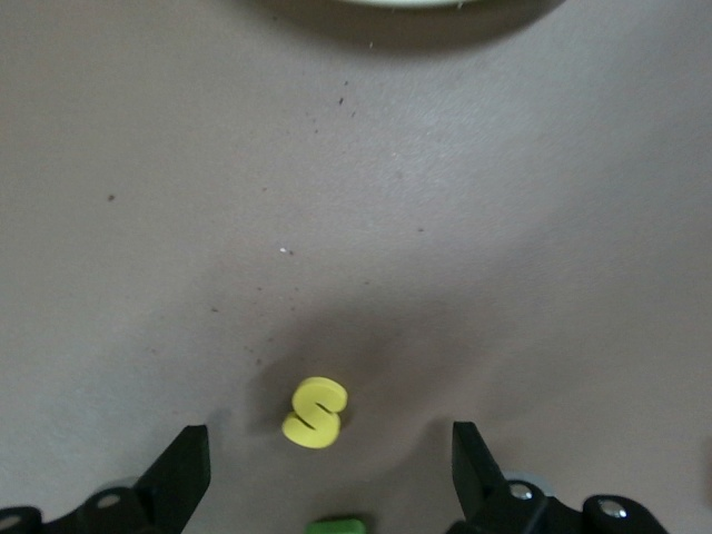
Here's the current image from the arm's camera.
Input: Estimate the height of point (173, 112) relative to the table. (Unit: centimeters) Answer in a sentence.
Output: It's 0.0 cm up.
